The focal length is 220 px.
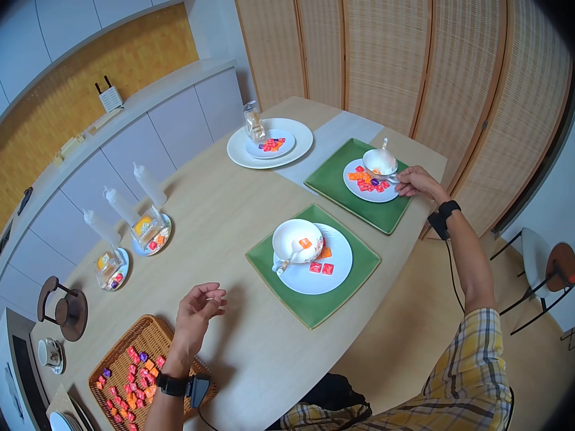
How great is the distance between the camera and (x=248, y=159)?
71.8 centimetres

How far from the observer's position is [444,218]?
1.318 ft

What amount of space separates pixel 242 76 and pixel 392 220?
6.924 ft

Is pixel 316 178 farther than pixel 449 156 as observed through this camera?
No

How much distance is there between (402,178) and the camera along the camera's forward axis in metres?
0.510

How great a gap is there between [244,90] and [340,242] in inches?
85.83

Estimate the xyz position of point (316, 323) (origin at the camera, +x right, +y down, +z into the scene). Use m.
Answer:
(0.060, 0.214, 0.401)

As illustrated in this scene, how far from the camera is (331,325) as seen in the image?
40.3cm

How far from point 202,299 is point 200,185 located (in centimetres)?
41.9

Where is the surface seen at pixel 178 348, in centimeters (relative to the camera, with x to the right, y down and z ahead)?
(-17.0, 21.0, 27.2)

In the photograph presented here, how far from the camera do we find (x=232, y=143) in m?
0.762

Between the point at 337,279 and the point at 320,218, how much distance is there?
6.43 inches

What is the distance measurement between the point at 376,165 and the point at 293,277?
0.395 metres

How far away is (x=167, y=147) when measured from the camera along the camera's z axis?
160.2 centimetres

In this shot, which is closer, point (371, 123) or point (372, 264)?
point (372, 264)

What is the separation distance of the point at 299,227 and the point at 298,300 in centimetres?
15.8

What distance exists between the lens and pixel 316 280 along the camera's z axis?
17.95 inches

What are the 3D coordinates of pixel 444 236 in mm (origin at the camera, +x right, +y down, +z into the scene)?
(360, 47, 411)

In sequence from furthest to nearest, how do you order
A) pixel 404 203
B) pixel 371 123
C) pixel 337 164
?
1. pixel 371 123
2. pixel 337 164
3. pixel 404 203

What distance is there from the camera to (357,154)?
688mm

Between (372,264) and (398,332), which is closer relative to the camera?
(372,264)

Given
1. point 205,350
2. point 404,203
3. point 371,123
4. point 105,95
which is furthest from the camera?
point 105,95

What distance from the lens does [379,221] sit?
534mm
